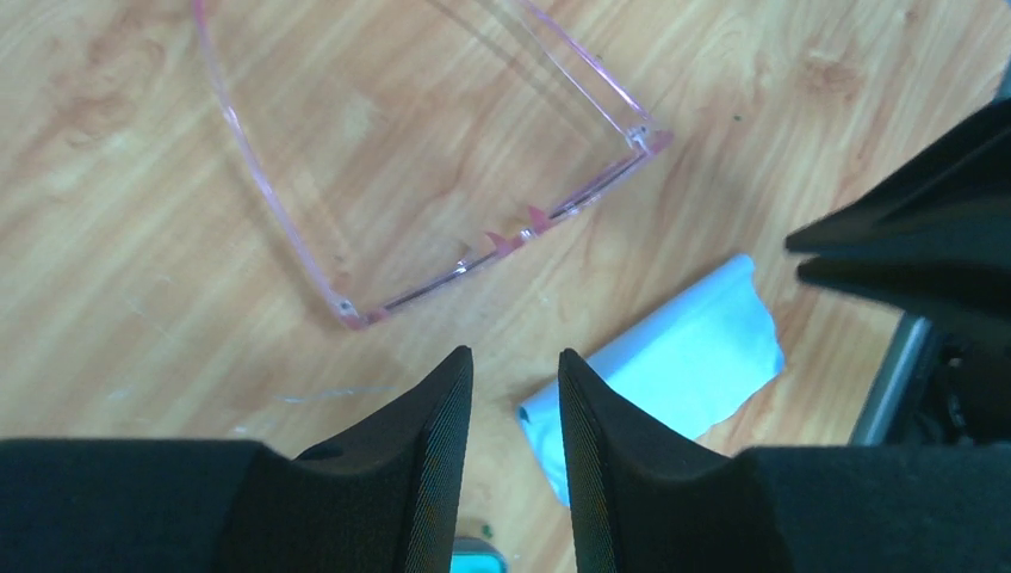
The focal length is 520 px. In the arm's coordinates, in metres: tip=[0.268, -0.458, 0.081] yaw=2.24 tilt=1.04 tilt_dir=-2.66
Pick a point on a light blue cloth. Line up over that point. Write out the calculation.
Light blue cloth: at (689, 363)
Where the gripper would land: (464, 357)
Gap right in the picture ~ 0.108 m
Gap up in the picture ~ 0.000 m
Picture right, in the arm's axes = (cos(yaw), sin(yaw)) = (cos(2.24), sin(2.24)) = (-0.620, 0.784)
Picture up, in the arm's axes = (-sin(yaw), cos(yaw)) = (-0.784, -0.620)
Move = gap right * picture right + gap up * picture up = 0.108 * (-0.620, 0.784) + 0.000 * (-0.784, -0.620) = (-0.067, 0.085) m
New position = tip + move = (0.268, -0.458) + (-0.067, 0.085) = (0.201, -0.373) m
Length of the move = sqrt((-0.067)**2 + 0.085**2) = 0.108 m
Lined up before the move (within 0.02 m)? 0.108 >= 0.02, so no
